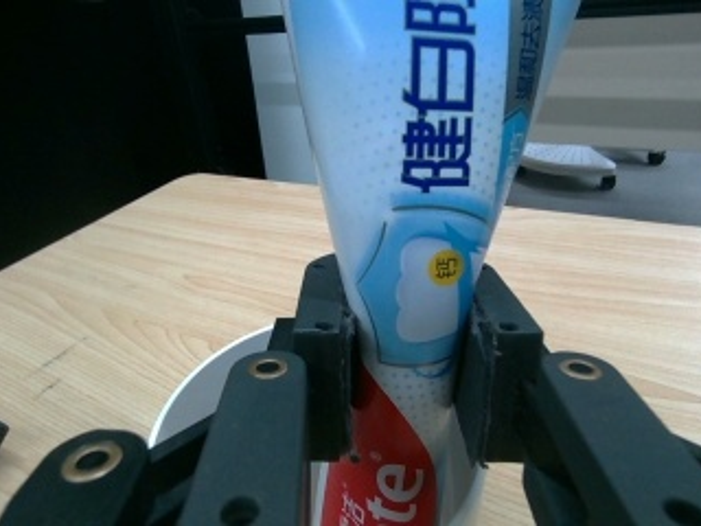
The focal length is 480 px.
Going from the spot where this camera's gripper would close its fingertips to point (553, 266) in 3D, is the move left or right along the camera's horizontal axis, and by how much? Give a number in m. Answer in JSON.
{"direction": "right", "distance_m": 0.129}

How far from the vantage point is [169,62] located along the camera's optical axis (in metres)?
1.343

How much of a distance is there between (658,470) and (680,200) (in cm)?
193.3

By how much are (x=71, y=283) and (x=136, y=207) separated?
14.1 cm

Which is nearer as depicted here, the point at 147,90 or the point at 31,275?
the point at 31,275

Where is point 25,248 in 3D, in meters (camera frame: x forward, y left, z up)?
(1.237, 0.846, 0.037)

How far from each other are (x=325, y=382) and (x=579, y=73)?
140.2 cm

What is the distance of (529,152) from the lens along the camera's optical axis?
6.011 feet

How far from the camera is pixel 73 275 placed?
14.81 inches

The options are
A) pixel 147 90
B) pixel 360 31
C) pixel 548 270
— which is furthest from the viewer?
pixel 147 90

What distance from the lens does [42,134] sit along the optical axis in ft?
3.887

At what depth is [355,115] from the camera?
0.067m

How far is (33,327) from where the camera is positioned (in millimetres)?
319

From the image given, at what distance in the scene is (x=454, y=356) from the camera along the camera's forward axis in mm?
85

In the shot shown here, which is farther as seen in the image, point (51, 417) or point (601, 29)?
point (601, 29)

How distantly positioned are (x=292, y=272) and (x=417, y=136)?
0.289 meters

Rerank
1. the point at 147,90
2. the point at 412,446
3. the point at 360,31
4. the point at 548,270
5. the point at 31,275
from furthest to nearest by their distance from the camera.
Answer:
the point at 147,90 → the point at 31,275 → the point at 548,270 → the point at 412,446 → the point at 360,31

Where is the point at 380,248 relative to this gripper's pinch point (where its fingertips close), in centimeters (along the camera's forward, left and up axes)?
(-3.9, 0.5, 0.9)

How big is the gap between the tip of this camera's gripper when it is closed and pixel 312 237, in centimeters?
28.7

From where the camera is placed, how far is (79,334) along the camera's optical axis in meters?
0.308

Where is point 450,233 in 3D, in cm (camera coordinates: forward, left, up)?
(7.3, -1.5, 0.5)

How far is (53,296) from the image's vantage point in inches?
13.83

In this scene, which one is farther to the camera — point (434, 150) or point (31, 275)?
point (31, 275)

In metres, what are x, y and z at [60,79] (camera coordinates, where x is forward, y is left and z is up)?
(1.178, 0.720, 0.454)

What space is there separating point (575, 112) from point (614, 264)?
1134mm

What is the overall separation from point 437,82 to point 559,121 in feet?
4.683

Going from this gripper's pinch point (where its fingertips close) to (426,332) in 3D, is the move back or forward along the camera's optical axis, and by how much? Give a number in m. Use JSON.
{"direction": "back", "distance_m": 0.033}
